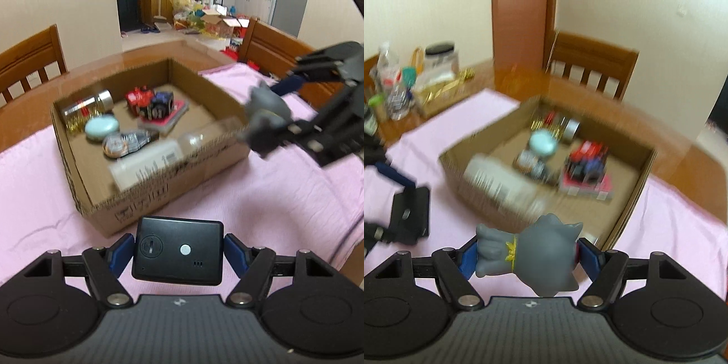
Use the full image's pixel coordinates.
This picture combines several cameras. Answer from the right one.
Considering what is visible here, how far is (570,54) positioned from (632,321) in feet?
3.031

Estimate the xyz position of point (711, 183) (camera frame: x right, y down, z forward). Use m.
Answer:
(0.413, -0.002, 0.397)

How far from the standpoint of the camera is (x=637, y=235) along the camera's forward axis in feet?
0.962

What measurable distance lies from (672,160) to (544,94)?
0.375m

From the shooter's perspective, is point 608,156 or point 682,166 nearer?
point 608,156

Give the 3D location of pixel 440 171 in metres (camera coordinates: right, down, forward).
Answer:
(-0.187, -0.020, 0.339)

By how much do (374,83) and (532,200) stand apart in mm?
634

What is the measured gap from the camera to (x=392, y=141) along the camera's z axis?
38.7 cm

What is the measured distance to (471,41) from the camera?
117.4cm

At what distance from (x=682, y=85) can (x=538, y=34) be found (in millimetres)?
1467

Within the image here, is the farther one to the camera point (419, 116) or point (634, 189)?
point (419, 116)

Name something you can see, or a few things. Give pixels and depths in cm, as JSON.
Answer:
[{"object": "gold packet", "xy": [437, 89], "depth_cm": 43.4}, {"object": "grey cat figurine", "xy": [535, 252], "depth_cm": 12.1}]

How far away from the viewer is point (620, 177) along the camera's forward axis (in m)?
0.353

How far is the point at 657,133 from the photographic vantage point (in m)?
0.487

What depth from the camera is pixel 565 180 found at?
31.0 centimetres

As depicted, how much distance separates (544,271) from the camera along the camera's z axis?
4.71 inches

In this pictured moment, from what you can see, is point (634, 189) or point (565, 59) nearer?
point (634, 189)

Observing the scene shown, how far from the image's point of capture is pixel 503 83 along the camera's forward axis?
58.0cm
